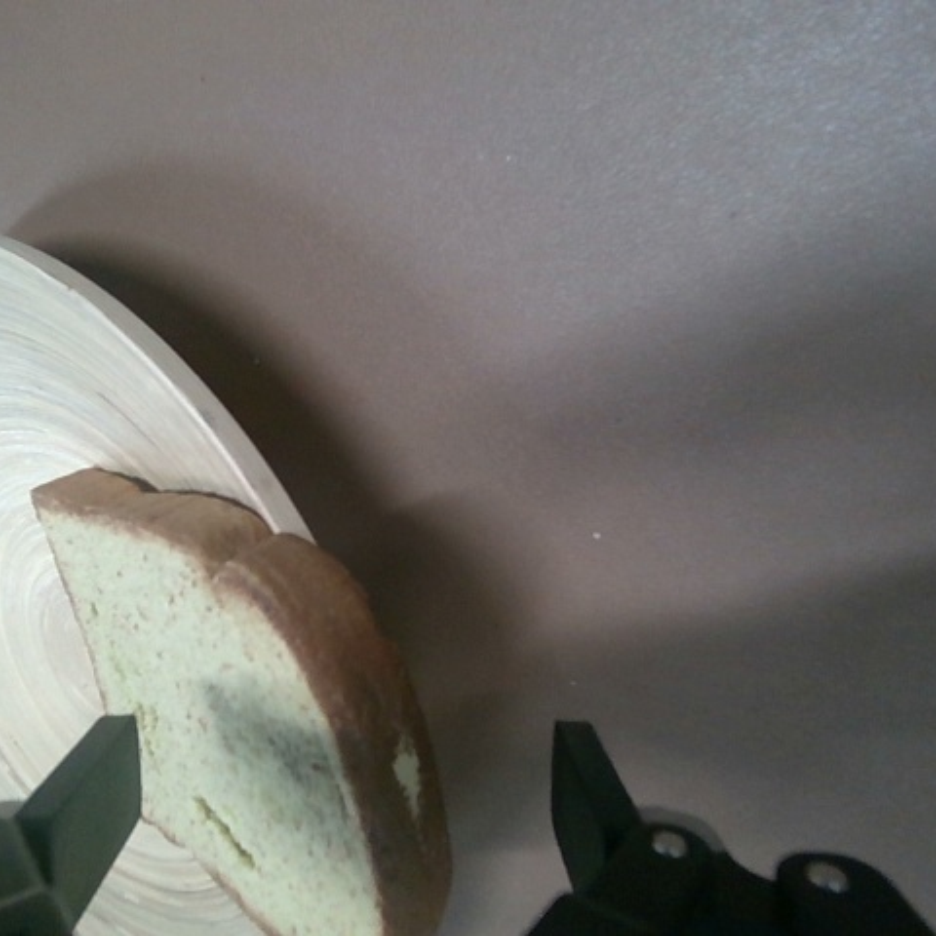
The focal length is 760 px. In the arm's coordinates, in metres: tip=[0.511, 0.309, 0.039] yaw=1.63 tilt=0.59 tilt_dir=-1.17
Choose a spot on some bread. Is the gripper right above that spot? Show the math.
Bread: pixel (287, 755)
Going straight down, the gripper lands at: (353, 745)
Gap right in the picture ≈ -0.003 m
Gap up in the picture ≈ 0.008 m
Picture right, in the arm's axes = (cos(yaw), sin(yaw)) = (cos(1.63), sin(1.63)) = (-0.059, 0.998)
Picture up, in the arm's axes = (-sin(yaw), cos(yaw)) = (-0.998, -0.059)
Move = gap right × picture right + gap up × picture up = -0.003 × (-0.059, 0.998) + 0.008 × (-0.998, -0.059) = (-0.008, -0.003) m
Goal = tip + move = (0.511, 0.309) + (-0.008, -0.003) = (0.503, 0.306) m
Length of the move = √((-0.008)² + (-0.003)²) = 0.009 m
Lined up (within 0.02 m)? 0.009 < 0.02, so yes
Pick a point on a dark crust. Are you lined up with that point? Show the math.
Dark crust: pixel (283, 574)
Going straight down, the gripper lands at: (353, 745)
Gap right in the picture ≈ -0.005 m
Gap up in the picture ≈ 0.044 m
Picture right, in the arm's axes = (cos(yaw), sin(yaw)) = (cos(1.63), sin(1.63)) = (-0.059, 0.998)
Picture up, in the arm's axes = (-sin(yaw), cos(yaw)) = (-0.998, -0.059)
Move = gap right × picture right + gap up × picture up = -0.005 × (-0.059, 0.998) + 0.044 × (-0.998, -0.059) = (-0.044, -0.008) m
Goal = tip + move = (0.511, 0.309) + (-0.044, -0.008) = (0.467, 0.301) m
Length of the move = √((-0.044)² + (-0.008)²) = 0.045 m
Lined up (within 0.02 m)? 0.045 ≥ 0.02, so no
